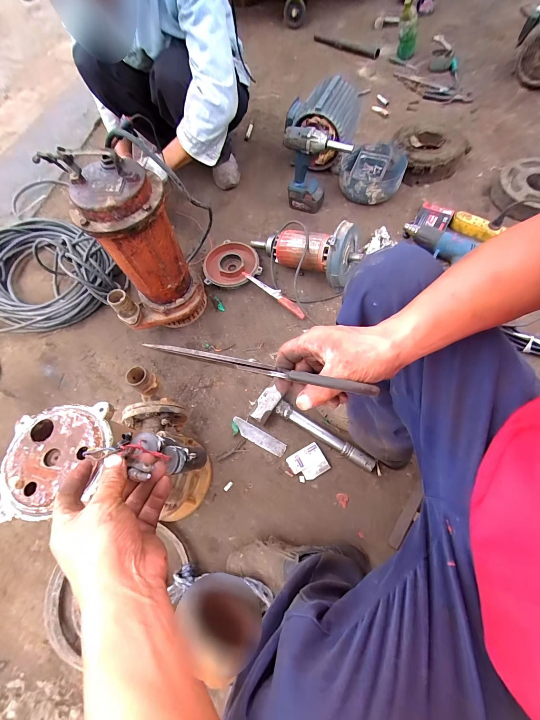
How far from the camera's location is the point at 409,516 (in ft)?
2.06

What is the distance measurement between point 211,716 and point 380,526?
0.54 metres

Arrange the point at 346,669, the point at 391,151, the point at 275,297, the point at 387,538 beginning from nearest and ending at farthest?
the point at 346,669 < the point at 387,538 < the point at 275,297 < the point at 391,151

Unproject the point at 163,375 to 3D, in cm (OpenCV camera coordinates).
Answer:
(-30.4, 4.4, 82.5)

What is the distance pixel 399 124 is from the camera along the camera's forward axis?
3.588ft

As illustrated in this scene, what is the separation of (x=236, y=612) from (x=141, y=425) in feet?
1.35

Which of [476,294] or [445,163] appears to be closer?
[476,294]

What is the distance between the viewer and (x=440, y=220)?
35.32 inches

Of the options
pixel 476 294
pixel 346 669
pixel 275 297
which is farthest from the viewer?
pixel 275 297

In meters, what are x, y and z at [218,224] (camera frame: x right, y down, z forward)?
(-0.183, -0.485, 1.037)

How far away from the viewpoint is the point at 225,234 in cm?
104.7

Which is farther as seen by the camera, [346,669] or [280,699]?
[346,669]

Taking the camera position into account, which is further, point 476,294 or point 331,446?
point 331,446

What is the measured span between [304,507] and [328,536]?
78 millimetres

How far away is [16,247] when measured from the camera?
974mm

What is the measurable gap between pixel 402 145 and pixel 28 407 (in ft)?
4.61

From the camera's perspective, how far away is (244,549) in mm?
622

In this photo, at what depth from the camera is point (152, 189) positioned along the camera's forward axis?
586 mm

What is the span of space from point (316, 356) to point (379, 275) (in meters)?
0.15

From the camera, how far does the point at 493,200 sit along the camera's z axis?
91.4 centimetres

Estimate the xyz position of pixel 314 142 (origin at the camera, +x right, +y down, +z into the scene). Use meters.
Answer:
(0.127, -0.626, 0.835)

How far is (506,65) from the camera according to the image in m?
1.05

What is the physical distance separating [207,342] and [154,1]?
88.1 centimetres
